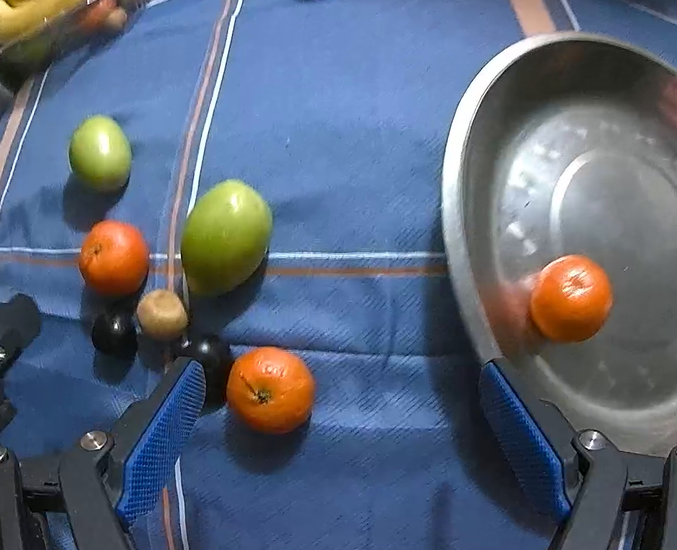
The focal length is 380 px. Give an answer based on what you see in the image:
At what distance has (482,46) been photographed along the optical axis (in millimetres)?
181

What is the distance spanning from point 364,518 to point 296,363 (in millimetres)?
82

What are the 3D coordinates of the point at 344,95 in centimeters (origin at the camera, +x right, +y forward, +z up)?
(0.3, 18.7, 9.6)

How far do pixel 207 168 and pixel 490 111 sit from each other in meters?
0.146

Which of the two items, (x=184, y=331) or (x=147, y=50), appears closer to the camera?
(x=184, y=331)

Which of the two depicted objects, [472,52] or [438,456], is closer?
[438,456]

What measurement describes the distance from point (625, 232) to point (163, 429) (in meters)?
0.216

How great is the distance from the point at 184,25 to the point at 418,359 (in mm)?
270

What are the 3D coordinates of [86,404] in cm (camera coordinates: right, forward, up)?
(-14.4, 17.4, -7.6)

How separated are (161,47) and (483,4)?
226 mm

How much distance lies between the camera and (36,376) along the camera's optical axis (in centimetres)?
18.2

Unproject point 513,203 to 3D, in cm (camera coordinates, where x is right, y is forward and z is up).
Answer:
(8.4, 16.6, 3.4)

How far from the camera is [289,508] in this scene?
0.153m

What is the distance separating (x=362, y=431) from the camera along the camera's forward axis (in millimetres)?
156

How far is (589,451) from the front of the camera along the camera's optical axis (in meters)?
0.065

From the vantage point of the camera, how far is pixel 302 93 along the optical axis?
191 millimetres

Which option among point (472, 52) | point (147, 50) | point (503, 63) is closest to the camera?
point (503, 63)

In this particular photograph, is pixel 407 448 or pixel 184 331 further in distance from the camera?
pixel 184 331

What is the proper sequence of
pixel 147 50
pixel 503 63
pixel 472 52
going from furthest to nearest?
pixel 147 50
pixel 472 52
pixel 503 63

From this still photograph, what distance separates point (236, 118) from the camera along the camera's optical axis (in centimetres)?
19.4

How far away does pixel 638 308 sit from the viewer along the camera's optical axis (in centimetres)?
14.9

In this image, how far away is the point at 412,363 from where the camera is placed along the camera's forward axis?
159mm

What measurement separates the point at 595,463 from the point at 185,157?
0.726 ft
